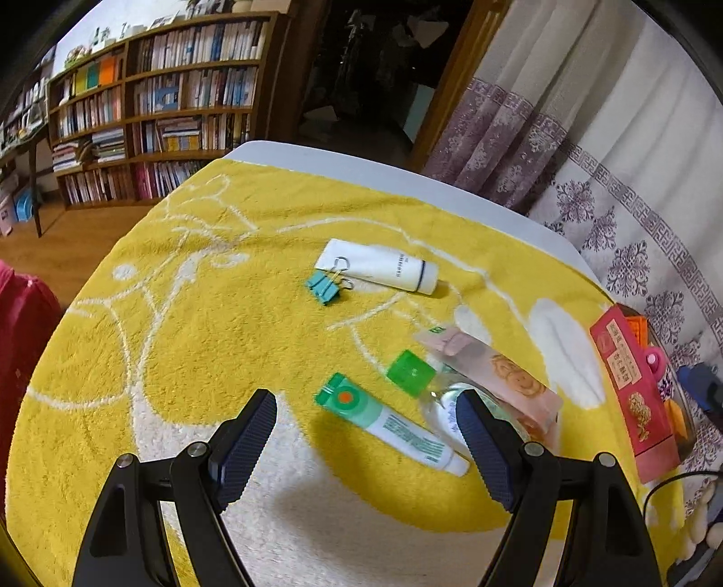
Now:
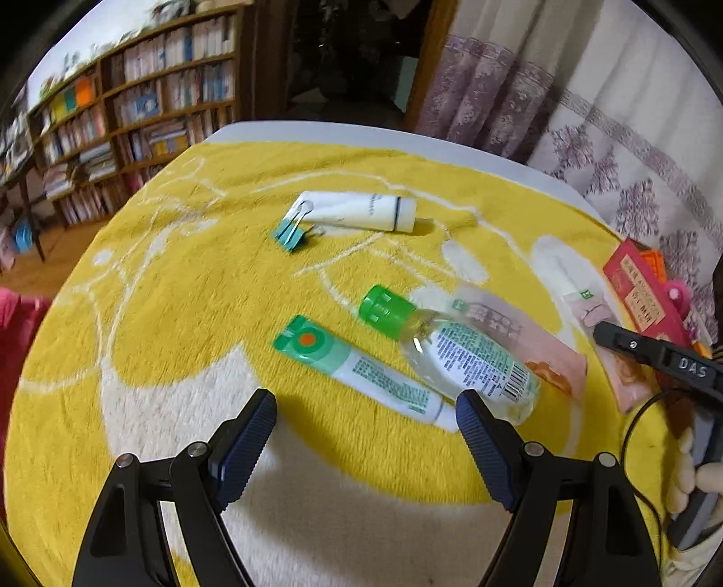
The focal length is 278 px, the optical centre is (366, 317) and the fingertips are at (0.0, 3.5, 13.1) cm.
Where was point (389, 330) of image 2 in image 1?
[413, 390]
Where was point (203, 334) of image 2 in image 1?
[243, 379]
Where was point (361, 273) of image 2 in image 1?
[386, 333]
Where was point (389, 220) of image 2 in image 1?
[413, 282]
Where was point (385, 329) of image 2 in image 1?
[409, 389]
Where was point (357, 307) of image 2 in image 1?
[385, 367]
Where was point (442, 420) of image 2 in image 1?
[451, 467]
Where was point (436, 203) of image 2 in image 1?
[451, 263]
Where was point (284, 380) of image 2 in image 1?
[323, 430]
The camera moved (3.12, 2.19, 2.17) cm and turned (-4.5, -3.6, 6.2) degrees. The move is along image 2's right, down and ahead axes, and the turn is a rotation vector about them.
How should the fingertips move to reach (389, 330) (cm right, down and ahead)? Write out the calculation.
In image 1: (413, 390)
Lens distortion: small
Without the rotation = (413, 390) rotated by (4.5, 3.6, -6.2) degrees = (437, 362)
Disparity in x = 437 - 389 = 48 px
Pixels from centre = 437 - 366 = 71 px
Depth = (focal length × move right - pixels from centre × move ahead) / disparity = (278 × 3.12 - 71 × 2.17) / 48 = (867.36 - 154.07) / 48 = 713.29 / 48 = 14.9 cm
Right of the camera = (x - centre x) × depth / focal length = (389 - 366) × 14.9 / 278 = 1.2 cm
Down from the camera = (y - centre y) × depth / focal length = (330 - 317) × 14.9 / 278 = 0.7 cm
From the fingertips = (right, down, depth) - fingertips = (1.2, 0.7, 14.9) - (0.0, 3.5, 13.1) = (1.2, -2.8, 1.8) cm
Between the fingers? no
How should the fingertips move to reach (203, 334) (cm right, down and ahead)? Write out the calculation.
In image 1: (243, 379)
Lens distortion: too large to triangulate
Estimated depth ≈ 13.3 cm
Right of the camera ≈ -8.9 cm
Down from the camera ≈ 0.9 cm
From the fingertips = (right, down, depth) - fingertips = (-8.9, 0.9, 13.3) - (0.0, 3.5, 13.1) = (-8.9, -2.6, 0.2) cm
Between the fingers? no
